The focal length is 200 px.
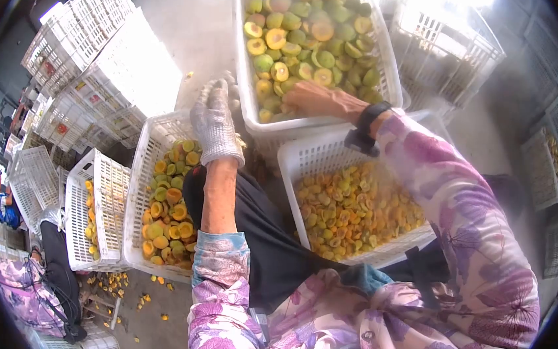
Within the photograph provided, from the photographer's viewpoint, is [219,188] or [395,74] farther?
[395,74]

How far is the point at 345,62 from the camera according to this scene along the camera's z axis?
435mm

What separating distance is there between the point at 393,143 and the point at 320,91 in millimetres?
180

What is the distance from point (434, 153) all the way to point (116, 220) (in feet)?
3.210

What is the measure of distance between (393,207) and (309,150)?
1.280ft

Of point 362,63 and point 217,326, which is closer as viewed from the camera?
point 217,326

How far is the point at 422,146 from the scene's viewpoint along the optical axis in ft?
0.738

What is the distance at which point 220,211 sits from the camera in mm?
258

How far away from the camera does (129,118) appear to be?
27.45 inches

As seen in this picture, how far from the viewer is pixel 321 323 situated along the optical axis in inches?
8.74

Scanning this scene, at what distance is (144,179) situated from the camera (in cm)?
57.7

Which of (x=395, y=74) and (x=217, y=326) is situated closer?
(x=217, y=326)

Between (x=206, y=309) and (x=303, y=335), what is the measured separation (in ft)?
0.439

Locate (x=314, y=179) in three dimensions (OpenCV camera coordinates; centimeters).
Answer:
(12.4, 1.9, 69.4)

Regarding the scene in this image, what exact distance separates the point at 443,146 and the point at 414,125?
0.064 meters

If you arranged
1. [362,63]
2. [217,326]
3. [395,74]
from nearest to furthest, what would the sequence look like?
[217,326]
[395,74]
[362,63]

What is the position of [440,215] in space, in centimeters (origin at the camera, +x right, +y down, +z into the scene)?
(19.5, 5.3, 18.4)

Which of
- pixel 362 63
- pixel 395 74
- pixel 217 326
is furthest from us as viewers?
pixel 362 63

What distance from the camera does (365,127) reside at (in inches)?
12.28

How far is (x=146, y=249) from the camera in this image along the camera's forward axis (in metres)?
0.512

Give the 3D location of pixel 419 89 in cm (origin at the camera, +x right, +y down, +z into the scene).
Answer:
(46.6, -27.5, 50.6)

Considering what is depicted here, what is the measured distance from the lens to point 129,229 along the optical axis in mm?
497

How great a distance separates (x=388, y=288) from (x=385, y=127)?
275 mm
